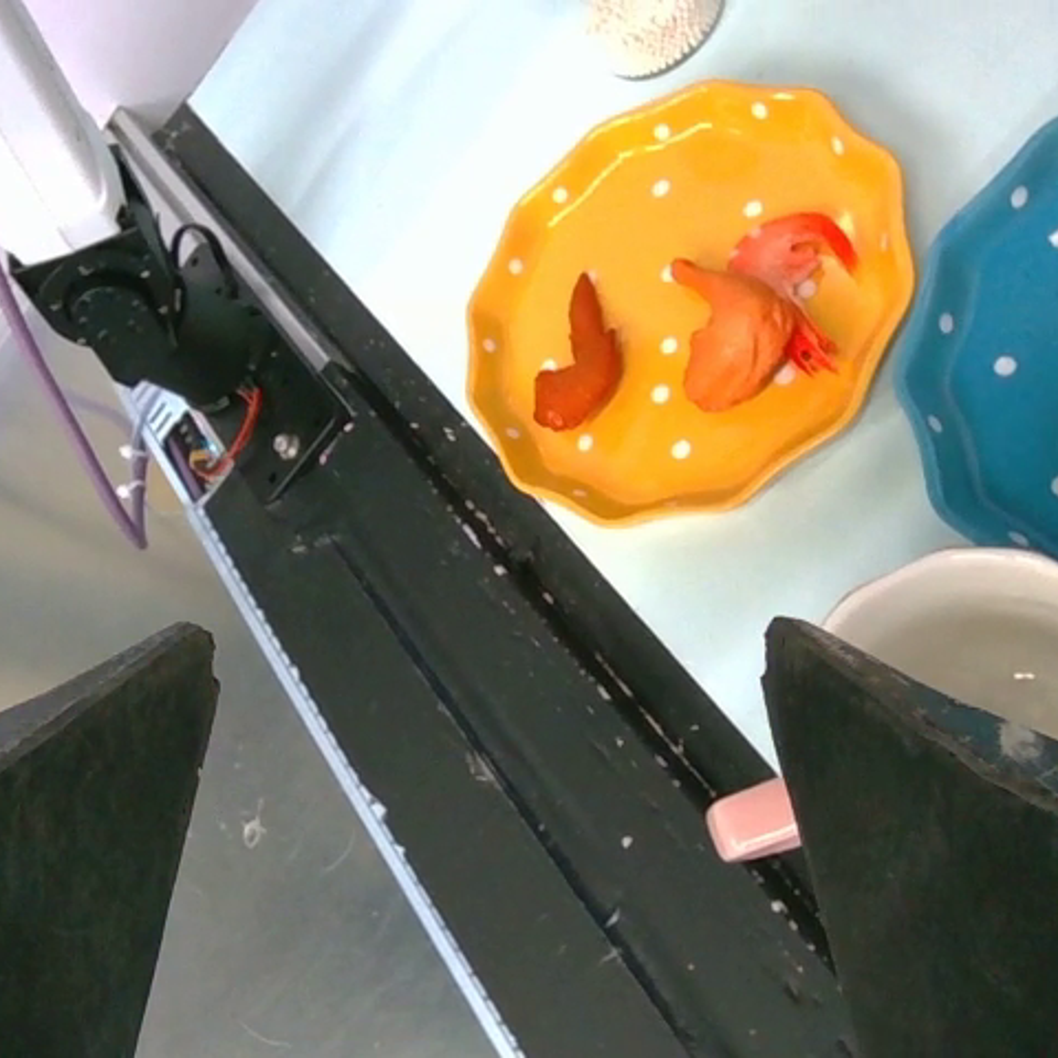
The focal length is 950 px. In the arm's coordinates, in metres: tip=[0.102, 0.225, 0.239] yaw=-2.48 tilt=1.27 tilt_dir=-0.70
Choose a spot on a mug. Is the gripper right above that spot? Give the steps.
Mug: at (999, 627)
Going straight down, the gripper lands at: (853, 753)
Offset right in the picture ≈ 0.058 m
Offset up in the picture ≈ 0.023 m
Picture right, in the arm's axes = (cos(yaw), sin(yaw)) = (cos(-2.48), sin(-2.48)) = (-0.789, -0.614)
Picture up, in the arm's axes = (-sin(yaw), cos(yaw)) = (0.614, -0.789)
Move = offset right × picture right + offset up × picture up = 0.058 × (-0.789, -0.614) + 0.023 × (0.614, -0.789) = (-0.032, -0.054) m
Goal = tip + move = (0.102, 0.225) + (-0.032, -0.054) = (0.070, 0.171) m
Distance to move = √((-0.032)² + (-0.054)²) = 0.063 m
Lined up (within 0.02 m)? 0.063 ≥ 0.02, so no
